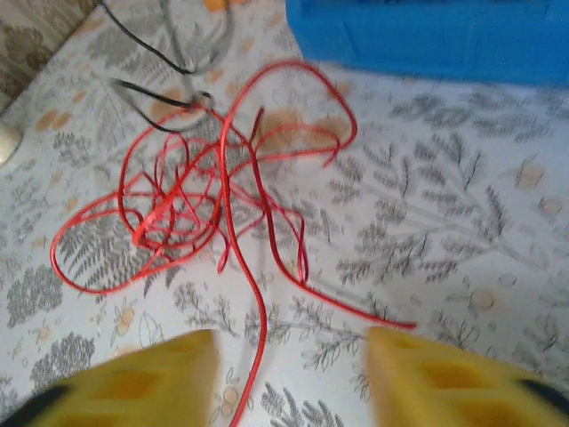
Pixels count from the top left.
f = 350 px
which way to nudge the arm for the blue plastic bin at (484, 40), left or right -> Right
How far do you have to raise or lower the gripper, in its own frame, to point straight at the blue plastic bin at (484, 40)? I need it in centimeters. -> Up 7.7 centimeters
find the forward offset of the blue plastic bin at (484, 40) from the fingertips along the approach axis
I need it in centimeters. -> 11.1 centimeters
